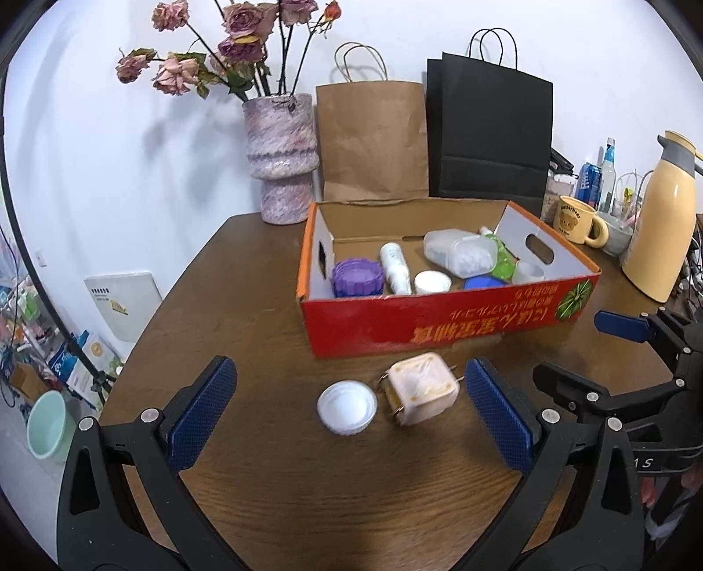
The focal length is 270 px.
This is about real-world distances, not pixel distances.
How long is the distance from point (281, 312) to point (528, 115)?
546mm

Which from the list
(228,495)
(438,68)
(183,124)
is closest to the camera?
(228,495)

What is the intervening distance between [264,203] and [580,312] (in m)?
0.53

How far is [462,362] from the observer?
0.22 meters

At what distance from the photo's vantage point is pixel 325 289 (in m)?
0.26

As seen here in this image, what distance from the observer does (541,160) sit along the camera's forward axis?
0.41 m

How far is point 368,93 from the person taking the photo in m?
0.41

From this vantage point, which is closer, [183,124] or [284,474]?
[284,474]

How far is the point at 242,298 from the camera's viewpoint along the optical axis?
1.017ft

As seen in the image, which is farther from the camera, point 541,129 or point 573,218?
point 573,218

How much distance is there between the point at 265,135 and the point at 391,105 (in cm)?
22.9

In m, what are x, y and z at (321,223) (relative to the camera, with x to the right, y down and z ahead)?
(-0.038, -0.074, 0.363)

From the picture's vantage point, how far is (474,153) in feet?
1.36

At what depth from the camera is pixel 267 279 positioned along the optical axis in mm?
343

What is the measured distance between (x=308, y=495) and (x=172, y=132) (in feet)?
2.26

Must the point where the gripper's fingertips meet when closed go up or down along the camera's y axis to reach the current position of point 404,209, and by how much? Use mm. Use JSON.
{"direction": "up", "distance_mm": 137}

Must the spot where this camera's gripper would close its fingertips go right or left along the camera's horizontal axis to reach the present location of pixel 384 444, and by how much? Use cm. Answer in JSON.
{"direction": "right", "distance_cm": 2.5}

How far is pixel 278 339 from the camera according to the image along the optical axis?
0.25m

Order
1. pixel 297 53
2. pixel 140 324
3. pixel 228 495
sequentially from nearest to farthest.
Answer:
pixel 228 495, pixel 297 53, pixel 140 324

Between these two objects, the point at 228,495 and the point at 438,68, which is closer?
the point at 228,495

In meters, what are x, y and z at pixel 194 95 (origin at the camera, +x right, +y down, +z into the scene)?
(-0.338, -0.398, 0.418)

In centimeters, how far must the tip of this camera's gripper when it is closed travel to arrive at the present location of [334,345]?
9.3

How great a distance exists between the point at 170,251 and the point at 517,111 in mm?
879

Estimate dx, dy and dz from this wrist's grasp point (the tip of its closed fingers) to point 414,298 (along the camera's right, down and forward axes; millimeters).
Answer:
(48, -20, 63)

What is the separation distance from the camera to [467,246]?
29.2 centimetres

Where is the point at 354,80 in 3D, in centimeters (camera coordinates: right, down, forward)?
(1.0, -38.9, 43.0)

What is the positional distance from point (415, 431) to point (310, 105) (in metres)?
0.48
